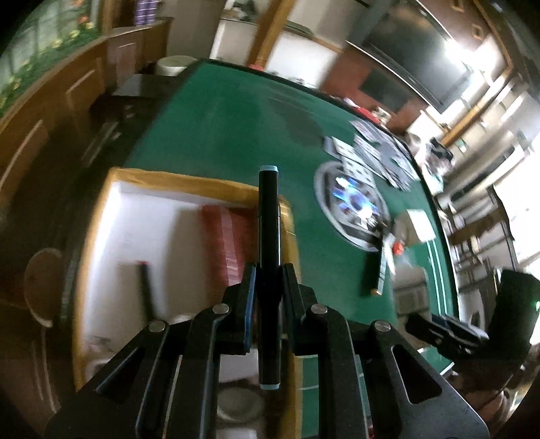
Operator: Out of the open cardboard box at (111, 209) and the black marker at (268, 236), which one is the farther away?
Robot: The open cardboard box
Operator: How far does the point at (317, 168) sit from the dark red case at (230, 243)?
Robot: 237 mm
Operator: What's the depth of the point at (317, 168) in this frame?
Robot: 374 mm
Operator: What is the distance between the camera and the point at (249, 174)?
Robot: 310 mm
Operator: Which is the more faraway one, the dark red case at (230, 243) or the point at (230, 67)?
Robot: The point at (230, 67)
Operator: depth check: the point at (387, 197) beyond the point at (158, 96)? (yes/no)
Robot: Yes
